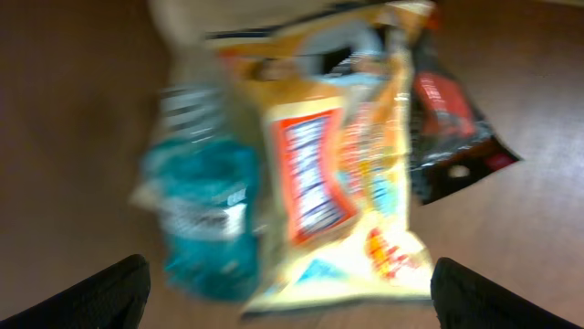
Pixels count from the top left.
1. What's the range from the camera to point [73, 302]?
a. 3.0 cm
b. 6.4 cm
b. 6.4 cm
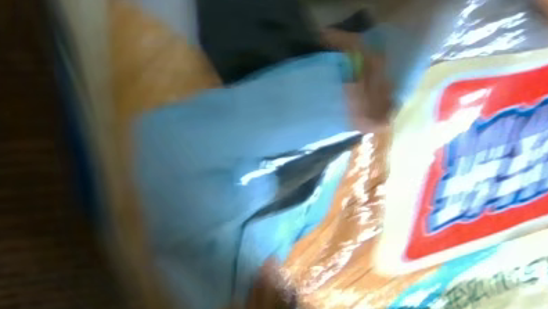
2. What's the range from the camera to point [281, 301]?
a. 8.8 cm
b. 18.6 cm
a. 8.8 cm
